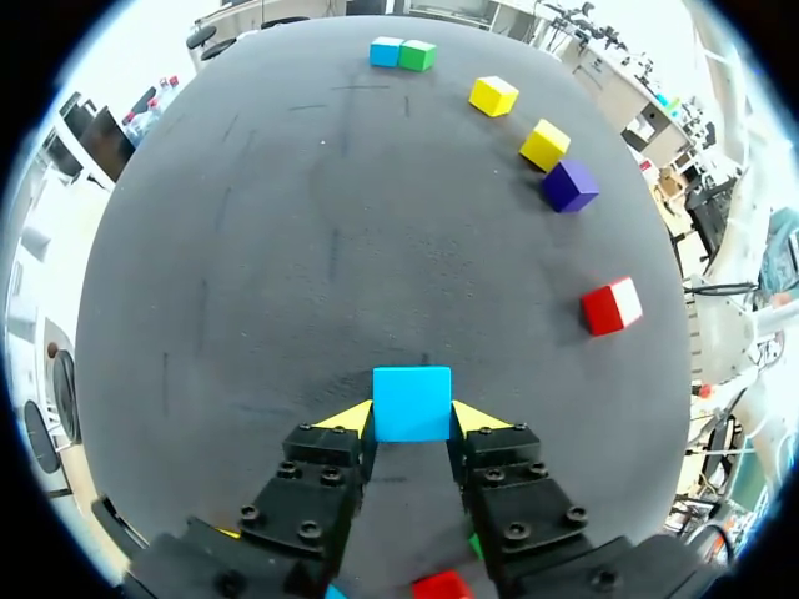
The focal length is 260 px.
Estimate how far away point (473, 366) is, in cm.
13.6
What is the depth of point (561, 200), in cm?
16.4
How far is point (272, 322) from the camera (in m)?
0.13
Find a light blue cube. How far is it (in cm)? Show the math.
Pixel: (412, 402)
Opposite edges: (373, 405), (451, 403)
Size in the image = sqrt((451 - 373)**2 + (405 - 403)**2) = 78 px
Physical size ~ 3.0 cm
Distance = focal length * physical size / size in the image = 260 * 3.0 / 78 = 10.0 cm
